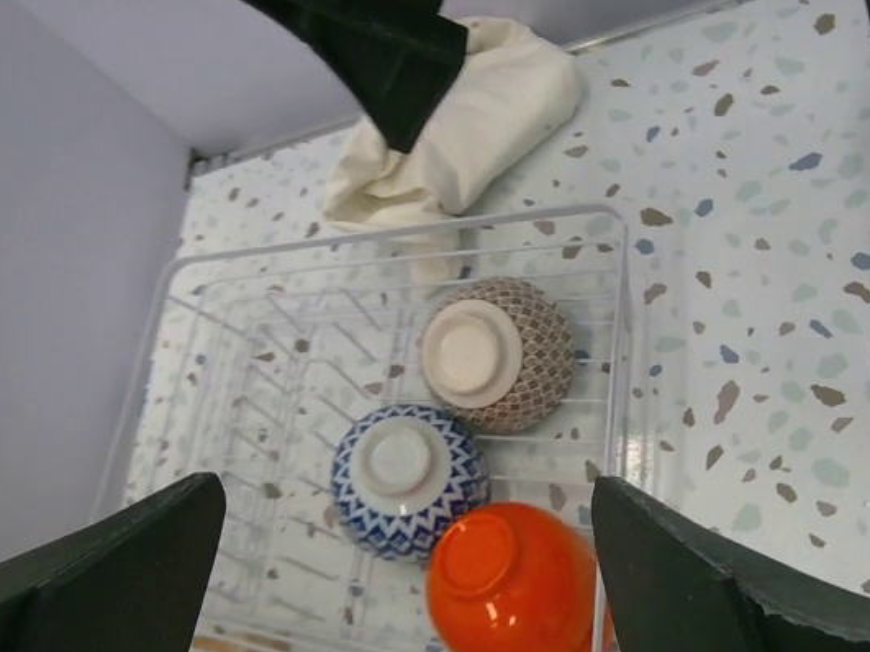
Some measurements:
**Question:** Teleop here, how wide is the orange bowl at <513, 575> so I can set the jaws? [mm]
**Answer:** 98 mm

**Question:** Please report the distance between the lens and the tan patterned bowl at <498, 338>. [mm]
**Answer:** 418 mm

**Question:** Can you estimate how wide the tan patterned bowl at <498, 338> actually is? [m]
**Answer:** 0.107 m

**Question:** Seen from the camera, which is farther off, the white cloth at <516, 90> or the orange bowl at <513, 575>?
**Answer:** The white cloth

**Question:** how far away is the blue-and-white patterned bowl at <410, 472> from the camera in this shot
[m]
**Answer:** 0.413 m

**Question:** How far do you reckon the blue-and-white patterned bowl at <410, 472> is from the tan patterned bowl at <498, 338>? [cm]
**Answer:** 10.4 cm

